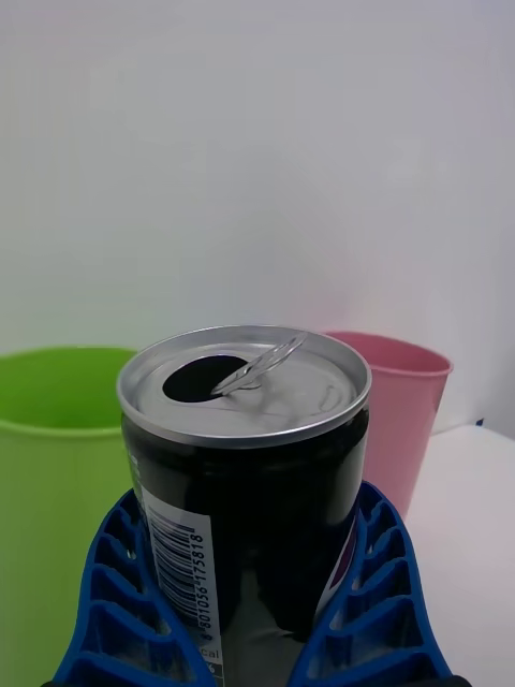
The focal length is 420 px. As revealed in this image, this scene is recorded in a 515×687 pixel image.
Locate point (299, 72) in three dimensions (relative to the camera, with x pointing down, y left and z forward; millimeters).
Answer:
(-283, -46, 433)

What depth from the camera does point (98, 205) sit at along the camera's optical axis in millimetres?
361

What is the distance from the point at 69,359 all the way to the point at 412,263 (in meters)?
0.488

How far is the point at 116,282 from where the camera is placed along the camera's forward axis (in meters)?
0.387

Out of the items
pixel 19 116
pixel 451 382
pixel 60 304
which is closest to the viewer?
pixel 19 116

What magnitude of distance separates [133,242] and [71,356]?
0.385ft

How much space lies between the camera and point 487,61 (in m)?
0.574

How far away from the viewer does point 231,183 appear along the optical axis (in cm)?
42.7

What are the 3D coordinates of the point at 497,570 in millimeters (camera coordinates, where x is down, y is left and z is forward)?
(257, -276, 478)

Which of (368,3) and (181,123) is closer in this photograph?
(181,123)

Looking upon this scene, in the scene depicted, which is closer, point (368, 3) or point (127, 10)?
point (127, 10)

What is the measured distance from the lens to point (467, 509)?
23.08 inches

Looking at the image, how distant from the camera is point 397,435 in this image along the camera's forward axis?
1.484 ft

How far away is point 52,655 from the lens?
0.934ft

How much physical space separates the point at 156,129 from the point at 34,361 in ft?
0.743

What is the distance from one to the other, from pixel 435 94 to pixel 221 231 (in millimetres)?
358

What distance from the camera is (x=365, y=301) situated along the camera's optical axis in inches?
23.18

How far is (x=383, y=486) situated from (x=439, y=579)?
11.4 cm

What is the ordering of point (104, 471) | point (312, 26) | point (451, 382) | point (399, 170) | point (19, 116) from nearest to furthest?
1. point (104, 471)
2. point (19, 116)
3. point (312, 26)
4. point (399, 170)
5. point (451, 382)

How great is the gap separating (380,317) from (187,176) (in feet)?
1.152

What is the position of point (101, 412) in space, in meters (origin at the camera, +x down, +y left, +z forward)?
(0.061, 0.141, 0.384)

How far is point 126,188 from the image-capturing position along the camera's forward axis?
37.1 cm

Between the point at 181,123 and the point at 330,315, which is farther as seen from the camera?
the point at 330,315
